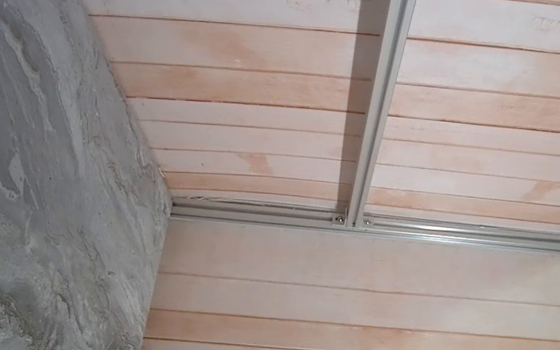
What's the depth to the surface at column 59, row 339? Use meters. It's about 0.546 m away.
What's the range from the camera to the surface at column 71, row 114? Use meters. Close to 0.577 m.
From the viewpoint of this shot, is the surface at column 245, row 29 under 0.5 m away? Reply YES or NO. NO
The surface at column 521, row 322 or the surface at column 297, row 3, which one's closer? The surface at column 297, row 3, I think.
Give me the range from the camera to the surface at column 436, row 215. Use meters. Looks like 0.922 m.
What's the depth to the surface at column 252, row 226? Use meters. Roughly 0.975 m from the viewpoint.
